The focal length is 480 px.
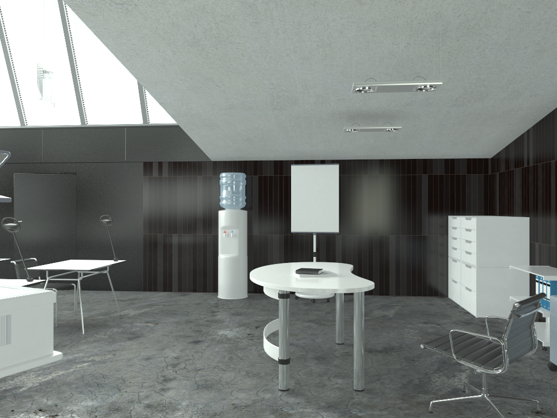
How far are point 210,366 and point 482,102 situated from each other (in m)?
3.59

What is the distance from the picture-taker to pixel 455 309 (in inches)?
238

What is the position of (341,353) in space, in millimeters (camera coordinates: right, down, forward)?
(556, 1266, 4229)

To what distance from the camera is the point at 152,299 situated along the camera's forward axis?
266 inches

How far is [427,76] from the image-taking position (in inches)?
167

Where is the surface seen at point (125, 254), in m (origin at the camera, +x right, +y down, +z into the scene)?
(-2.35, 0.70, 7.39)

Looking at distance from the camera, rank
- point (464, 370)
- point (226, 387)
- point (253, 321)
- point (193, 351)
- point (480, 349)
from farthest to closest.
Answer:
1. point (253, 321)
2. point (193, 351)
3. point (464, 370)
4. point (226, 387)
5. point (480, 349)

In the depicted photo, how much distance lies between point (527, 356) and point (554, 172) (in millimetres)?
1948

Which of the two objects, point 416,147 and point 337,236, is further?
point 337,236

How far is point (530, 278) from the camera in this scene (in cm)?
551

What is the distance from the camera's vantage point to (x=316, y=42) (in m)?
3.69

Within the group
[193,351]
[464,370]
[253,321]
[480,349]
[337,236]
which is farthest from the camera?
[337,236]

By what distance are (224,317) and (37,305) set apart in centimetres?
384

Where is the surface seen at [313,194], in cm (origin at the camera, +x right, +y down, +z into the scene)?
(49, -21, 669)

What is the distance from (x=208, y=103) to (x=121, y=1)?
1803mm

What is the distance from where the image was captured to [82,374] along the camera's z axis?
12.1ft

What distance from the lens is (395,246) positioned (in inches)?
275

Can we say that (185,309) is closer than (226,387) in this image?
No

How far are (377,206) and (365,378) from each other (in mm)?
3711

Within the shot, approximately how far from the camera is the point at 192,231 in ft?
23.9

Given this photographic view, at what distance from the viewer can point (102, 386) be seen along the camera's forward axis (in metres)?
3.45

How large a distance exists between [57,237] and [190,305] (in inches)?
104

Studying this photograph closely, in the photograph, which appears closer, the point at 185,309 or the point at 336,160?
the point at 185,309
